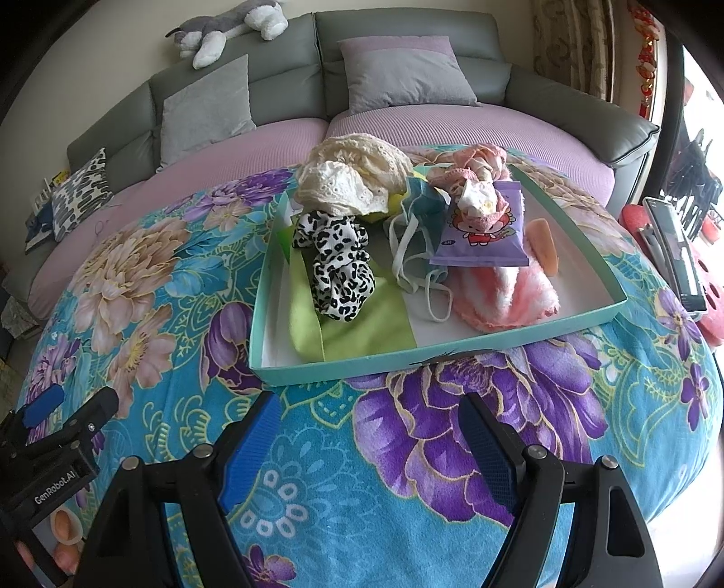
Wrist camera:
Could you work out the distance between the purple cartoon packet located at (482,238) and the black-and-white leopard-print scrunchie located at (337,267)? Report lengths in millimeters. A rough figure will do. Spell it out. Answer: ninety-six millimetres
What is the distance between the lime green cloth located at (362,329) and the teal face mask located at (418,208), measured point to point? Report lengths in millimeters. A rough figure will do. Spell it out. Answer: ninety-eight millimetres
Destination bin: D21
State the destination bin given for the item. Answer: D21
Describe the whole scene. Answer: A shallow teal-edged box holding scrunchies, cloths, a face mask and a purple cartoon packet sits on a surface covered with a blue floral cloth. Black gripper jaws with blue pads reach in from the bottom of the view. Behind is a grey-green sofa with pink seat covers, cushions and a grey and white plush toy on top.
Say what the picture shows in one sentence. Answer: The picture shows black grippers in front of an open box of scrunchies, cloths and other small items on a blue floral cover, with a sofa behind.
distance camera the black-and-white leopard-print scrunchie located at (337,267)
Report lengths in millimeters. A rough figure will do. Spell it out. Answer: one hundred seventy-six millimetres
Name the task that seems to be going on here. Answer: Sorting or picking up small items
